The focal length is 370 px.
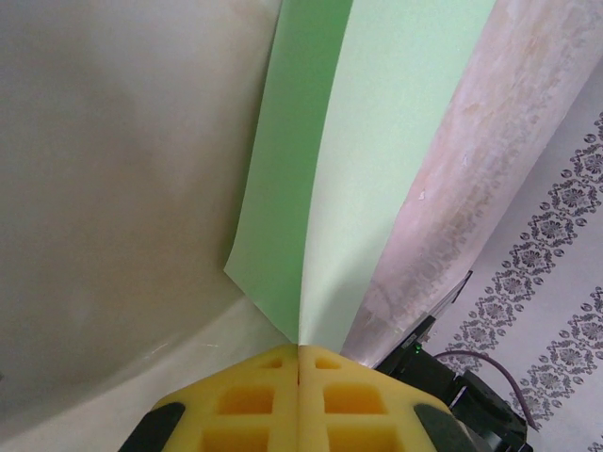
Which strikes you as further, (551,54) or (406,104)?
(551,54)

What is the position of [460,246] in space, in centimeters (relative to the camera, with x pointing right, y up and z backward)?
(17.8, -1.8, -39.8)

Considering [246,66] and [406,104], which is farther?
[406,104]

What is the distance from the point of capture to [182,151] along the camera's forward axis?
2.53 inches

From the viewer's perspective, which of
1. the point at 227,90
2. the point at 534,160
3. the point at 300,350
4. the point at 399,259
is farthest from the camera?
the point at 534,160

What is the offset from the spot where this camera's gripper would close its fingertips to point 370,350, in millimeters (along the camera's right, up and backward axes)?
(63, -68, -218)

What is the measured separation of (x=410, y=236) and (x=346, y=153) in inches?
5.31

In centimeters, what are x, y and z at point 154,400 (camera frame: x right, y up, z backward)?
(-3.8, -4.6, -9.8)

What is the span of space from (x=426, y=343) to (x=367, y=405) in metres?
0.77

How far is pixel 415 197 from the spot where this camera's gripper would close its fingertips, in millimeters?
115

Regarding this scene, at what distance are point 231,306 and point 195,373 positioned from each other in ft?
0.08

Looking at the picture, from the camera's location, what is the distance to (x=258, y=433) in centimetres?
5.9

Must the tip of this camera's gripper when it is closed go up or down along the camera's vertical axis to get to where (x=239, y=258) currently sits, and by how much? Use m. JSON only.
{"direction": "up", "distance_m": 0.028}

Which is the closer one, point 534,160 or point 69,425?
point 69,425

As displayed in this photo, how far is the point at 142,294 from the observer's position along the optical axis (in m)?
0.07

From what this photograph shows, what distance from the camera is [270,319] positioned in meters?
0.09

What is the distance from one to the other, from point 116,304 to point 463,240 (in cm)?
38.2

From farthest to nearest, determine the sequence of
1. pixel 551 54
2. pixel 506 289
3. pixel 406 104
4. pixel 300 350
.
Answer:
pixel 506 289, pixel 551 54, pixel 406 104, pixel 300 350

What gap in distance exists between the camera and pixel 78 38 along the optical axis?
0.04 meters

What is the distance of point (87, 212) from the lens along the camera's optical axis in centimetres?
5.7

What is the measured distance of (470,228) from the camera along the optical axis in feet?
1.26

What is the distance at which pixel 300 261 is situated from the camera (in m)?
0.08

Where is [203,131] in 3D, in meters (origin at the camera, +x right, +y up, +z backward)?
(-0.016, 0.017, -0.065)

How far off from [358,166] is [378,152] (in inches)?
0.41

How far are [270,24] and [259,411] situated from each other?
2.87 inches

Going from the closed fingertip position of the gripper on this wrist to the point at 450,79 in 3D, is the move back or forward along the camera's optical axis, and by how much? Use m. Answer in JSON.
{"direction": "forward", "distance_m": 0.034}

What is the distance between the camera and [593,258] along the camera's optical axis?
583mm
